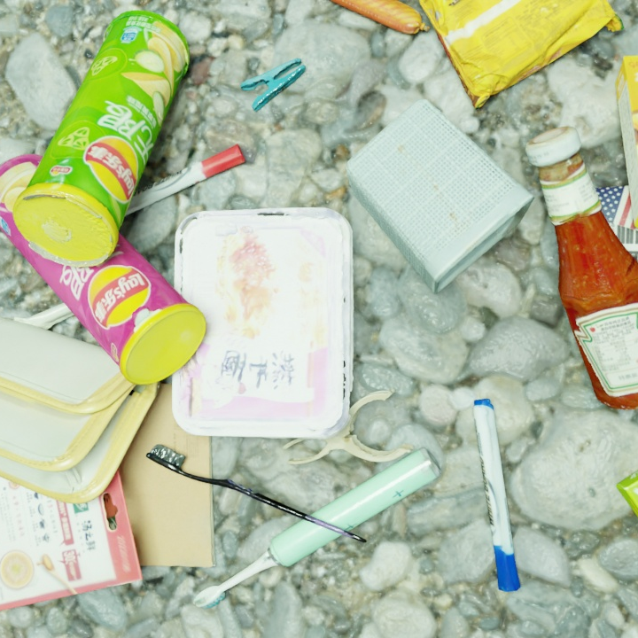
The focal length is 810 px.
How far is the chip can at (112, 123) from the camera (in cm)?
60.6
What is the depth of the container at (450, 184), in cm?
61.0
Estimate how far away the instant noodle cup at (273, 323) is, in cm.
63.6
